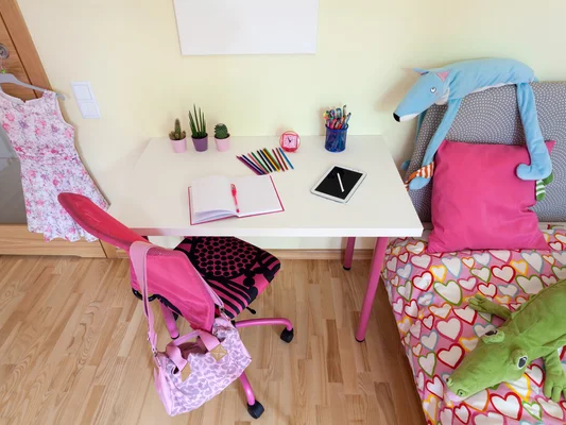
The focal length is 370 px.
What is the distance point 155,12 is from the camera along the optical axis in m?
1.29

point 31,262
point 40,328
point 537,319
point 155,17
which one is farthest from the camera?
point 31,262

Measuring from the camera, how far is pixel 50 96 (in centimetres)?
142

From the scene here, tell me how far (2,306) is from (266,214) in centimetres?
151

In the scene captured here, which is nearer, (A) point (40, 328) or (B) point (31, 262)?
(A) point (40, 328)

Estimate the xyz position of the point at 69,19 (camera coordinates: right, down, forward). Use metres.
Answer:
(-0.77, -0.69, 1.30)

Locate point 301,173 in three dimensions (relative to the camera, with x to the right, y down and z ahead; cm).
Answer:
(6, -14, 134)

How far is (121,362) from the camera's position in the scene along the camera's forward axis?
5.07ft

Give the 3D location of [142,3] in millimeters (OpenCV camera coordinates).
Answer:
(-492, -732, 1274)

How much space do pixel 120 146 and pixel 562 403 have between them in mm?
1808

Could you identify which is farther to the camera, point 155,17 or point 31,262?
point 31,262

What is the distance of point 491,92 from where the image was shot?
1339mm

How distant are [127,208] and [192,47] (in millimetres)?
645

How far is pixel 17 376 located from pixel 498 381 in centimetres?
177

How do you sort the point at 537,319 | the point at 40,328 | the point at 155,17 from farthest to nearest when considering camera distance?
the point at 40,328 > the point at 155,17 > the point at 537,319

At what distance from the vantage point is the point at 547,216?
155 cm

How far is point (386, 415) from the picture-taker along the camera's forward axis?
139 centimetres

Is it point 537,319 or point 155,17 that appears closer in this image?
point 537,319

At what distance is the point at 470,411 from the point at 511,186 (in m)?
0.78

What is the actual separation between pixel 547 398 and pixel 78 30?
75.6 inches

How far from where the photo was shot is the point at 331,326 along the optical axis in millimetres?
1689

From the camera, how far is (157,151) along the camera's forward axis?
1.49 m

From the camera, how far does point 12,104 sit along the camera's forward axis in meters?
1.42
